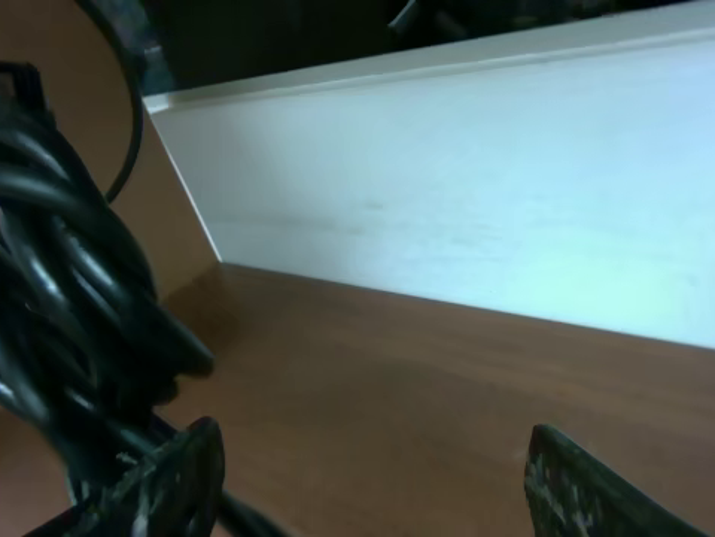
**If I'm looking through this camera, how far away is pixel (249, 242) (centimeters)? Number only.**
108.5

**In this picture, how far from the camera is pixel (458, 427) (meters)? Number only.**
0.590

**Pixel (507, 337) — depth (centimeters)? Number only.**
70.5

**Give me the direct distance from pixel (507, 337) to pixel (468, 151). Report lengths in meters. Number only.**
0.276

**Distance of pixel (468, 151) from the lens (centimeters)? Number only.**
64.8

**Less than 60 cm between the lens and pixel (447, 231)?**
No

